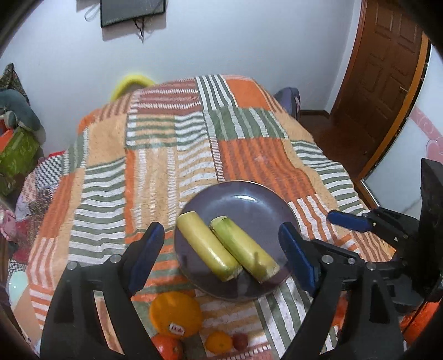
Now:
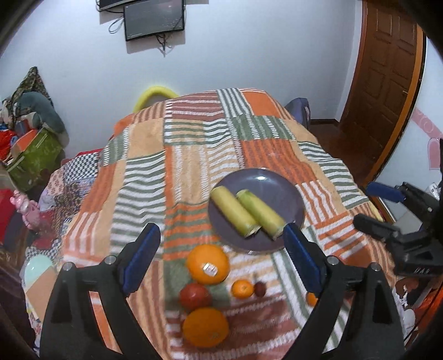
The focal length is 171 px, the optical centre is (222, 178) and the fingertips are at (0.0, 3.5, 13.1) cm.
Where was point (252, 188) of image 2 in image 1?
[233, 212]
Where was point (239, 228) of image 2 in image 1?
[214, 270]
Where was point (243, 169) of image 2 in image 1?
[222, 183]
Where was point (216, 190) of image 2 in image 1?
[183, 218]
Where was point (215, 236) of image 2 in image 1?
[185, 277]
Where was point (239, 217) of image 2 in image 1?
[214, 257]
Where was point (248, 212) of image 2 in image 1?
[226, 250]
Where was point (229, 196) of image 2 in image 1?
[201, 227]
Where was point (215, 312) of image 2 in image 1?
out of view
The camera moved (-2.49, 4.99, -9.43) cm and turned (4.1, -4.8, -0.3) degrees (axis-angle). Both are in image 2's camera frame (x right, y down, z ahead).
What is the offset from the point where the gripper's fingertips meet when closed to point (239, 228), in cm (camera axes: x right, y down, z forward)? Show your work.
Match in image 1: (214, 270)
Lens distortion: too large to triangulate
Depth by eye ≈ 28.8 cm
Right of the camera ≈ 2.9 cm
Down from the camera ≈ 8.6 cm
From the fingertips = (right, down, depth) − fingertips = (2.9, 8.6, 28.8) − (0.0, 3.5, 13.1) = (2.9, 5.1, 15.7) cm
Between the fingers? no
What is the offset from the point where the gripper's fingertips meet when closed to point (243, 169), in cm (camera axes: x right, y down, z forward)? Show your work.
Match in image 1: (222, 183)
Lens distortion: small
Corrected for the turn = (222, 183) rotated by (-4.1, 4.8, 0.3) degrees = (236, 195)
Parallax in y = 195 − 169 = 26 px
Pixels from centre = 195 − 178 = 17 px
Depth = (focal length × move down − pixels from centre × move ahead) / parallax = (171 × 4.99 − 17 × (-9.43)) / 26 = (853.29 − (-160.31)) / 26 = 1013.6 / 26 = 39.0 cm
Right of the camera = (x − centre x) × depth / focal length = (243 − 222) × 39.0 / 171 = 4.8 cm
Down from the camera = (y − centre y) × depth / focal length = (169 − 178) × 39.0 / 171 = -2.1 cm
From the fingertips = (right, down, depth) − fingertips = (4.8, -2.1, 39.0) − (0.0, 3.5, 13.1) = (4.8, -5.6, 25.9) cm
Between the fingers? no
